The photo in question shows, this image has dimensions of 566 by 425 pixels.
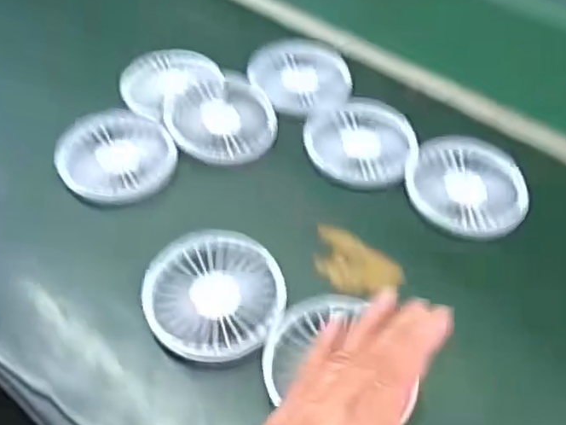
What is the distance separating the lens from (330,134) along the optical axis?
1.715 feet

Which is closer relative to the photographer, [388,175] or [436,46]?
[388,175]

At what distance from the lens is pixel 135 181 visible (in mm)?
492

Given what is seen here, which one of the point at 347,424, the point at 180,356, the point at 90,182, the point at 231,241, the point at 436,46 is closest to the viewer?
the point at 347,424

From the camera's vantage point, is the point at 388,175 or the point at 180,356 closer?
the point at 180,356

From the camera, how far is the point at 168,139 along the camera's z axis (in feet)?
1.67

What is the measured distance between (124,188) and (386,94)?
0.24 meters

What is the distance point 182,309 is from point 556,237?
0.27 meters

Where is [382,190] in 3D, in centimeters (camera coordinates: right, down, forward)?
(7.8, -1.7, 50.4)

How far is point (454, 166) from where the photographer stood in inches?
19.49

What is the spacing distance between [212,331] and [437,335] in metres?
0.16

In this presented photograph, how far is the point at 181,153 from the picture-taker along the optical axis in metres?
0.50

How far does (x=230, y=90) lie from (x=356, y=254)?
194 mm

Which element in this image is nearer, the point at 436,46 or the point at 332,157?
the point at 332,157

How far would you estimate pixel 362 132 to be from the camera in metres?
0.52

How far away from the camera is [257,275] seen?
1.400ft

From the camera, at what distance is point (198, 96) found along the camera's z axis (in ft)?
1.77

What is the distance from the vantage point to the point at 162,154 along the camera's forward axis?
19.81 inches

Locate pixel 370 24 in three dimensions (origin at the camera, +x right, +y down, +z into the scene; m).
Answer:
(0.113, -0.243, 0.825)

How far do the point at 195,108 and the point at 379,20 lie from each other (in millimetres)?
388

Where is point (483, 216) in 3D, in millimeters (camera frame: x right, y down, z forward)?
(148, 3, 471)

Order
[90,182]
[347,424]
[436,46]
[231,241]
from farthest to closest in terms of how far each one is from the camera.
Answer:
1. [436,46]
2. [90,182]
3. [231,241]
4. [347,424]

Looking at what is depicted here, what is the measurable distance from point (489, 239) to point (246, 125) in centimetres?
21.2
